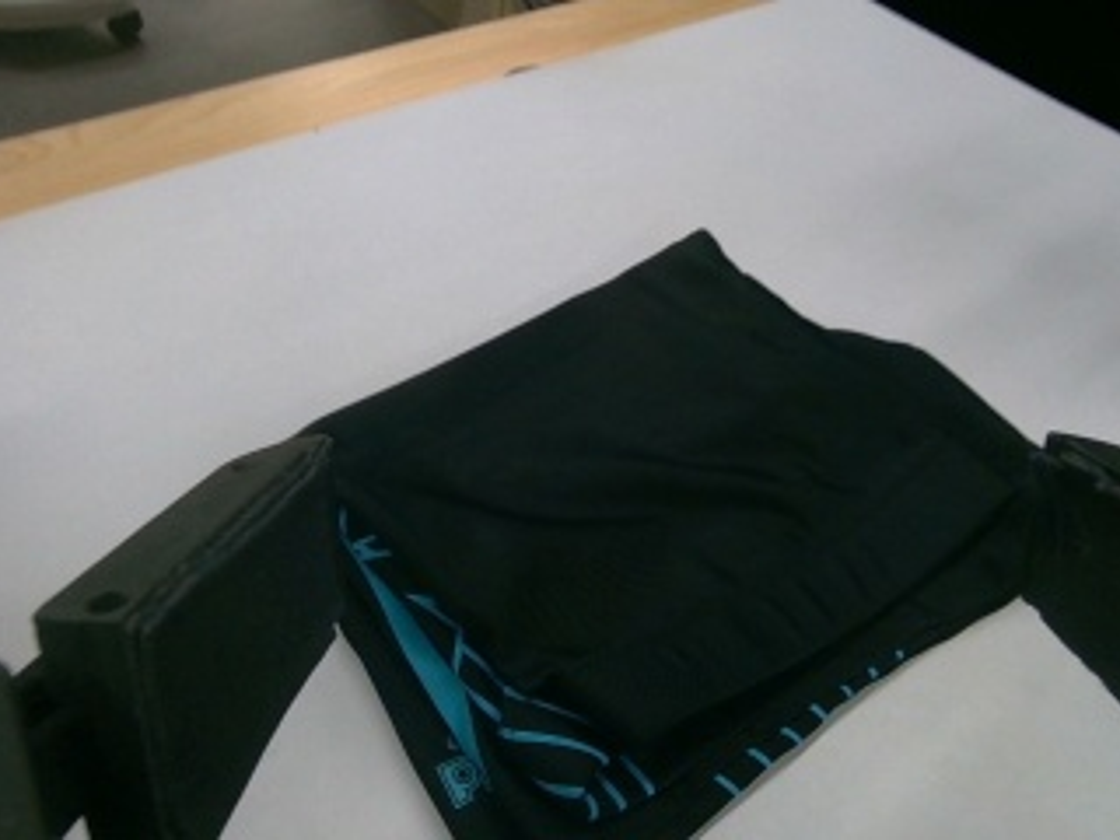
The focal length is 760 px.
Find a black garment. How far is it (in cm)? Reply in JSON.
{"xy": [687, 498], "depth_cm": 23.3}
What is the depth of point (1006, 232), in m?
0.37
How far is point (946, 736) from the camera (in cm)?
21.4
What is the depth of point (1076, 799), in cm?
20.6
